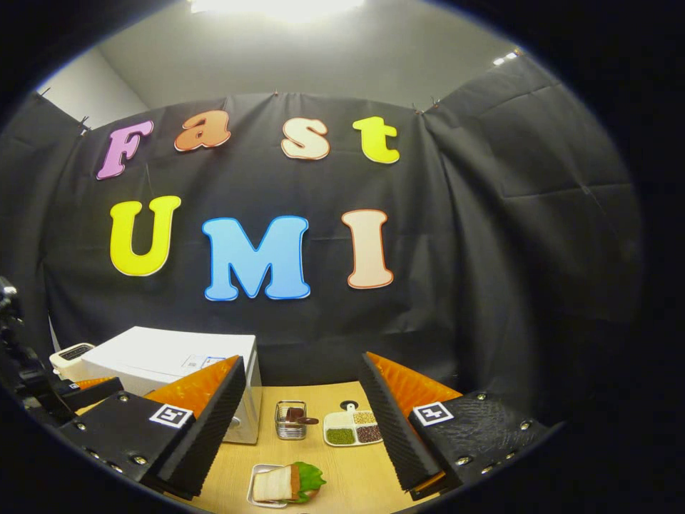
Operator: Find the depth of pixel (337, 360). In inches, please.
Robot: 28 inches
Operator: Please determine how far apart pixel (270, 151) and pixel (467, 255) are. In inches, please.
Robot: 32 inches
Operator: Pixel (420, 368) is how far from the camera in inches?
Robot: 29 inches
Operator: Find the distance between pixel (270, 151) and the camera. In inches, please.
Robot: 28 inches
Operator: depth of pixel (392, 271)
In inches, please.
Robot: 32 inches
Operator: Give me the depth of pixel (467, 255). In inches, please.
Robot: 28 inches
